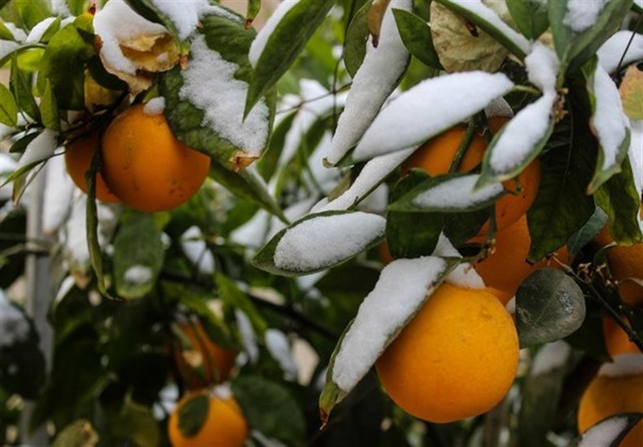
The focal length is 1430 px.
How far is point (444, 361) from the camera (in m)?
0.76
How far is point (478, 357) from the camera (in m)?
0.76
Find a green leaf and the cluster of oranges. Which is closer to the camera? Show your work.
Green leaf: at (563, 184), depth ≈ 82.6 cm
Cluster of oranges: at (139, 162), depth ≈ 93.2 cm
Comparison: 82.6 < 93.2
Closer: green leaf
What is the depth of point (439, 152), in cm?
81.3
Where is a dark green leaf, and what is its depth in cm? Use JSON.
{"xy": [411, 223], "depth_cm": 78.0}
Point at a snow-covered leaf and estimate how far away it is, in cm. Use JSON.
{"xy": [429, 111], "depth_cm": 70.5}
